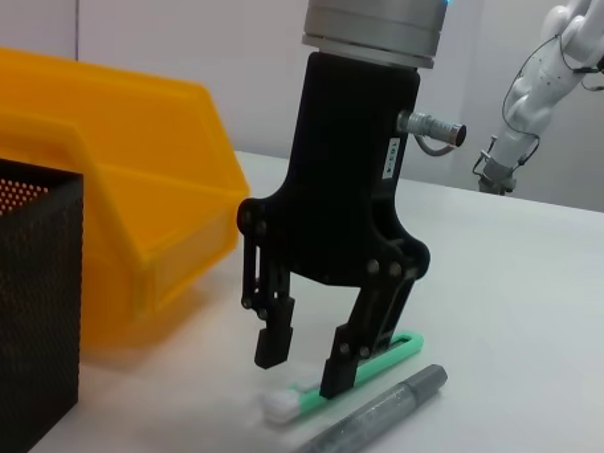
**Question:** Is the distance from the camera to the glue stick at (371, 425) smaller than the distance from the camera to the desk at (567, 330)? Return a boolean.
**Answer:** true

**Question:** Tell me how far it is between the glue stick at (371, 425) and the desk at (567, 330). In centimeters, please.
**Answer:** 19.7 centimeters

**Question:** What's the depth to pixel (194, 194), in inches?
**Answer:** 19.6 inches

